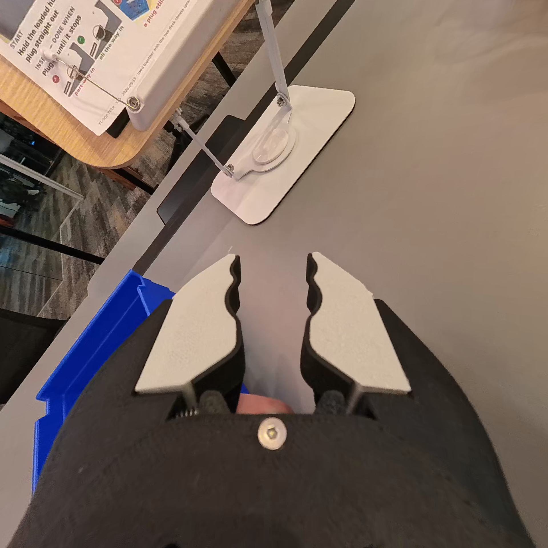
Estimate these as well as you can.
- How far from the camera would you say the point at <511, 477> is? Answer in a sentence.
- The point at <511, 477> sits about 0.144 m away.
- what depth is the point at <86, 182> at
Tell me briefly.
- About 3.478 m.
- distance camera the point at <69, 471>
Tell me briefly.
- Estimated at 0.047 m.
